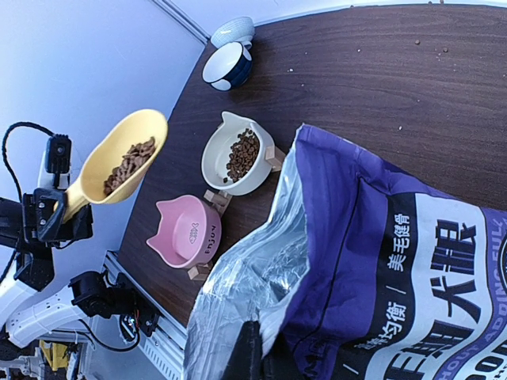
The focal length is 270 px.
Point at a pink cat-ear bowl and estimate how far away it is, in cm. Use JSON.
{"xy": [185, 241], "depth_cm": 46.7}
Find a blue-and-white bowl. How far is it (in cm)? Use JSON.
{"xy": [227, 69], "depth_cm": 50.2}
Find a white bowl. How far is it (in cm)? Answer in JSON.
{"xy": [217, 150], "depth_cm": 47.3}
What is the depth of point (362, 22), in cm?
42.6
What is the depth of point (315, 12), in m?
0.513
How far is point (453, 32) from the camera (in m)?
0.311
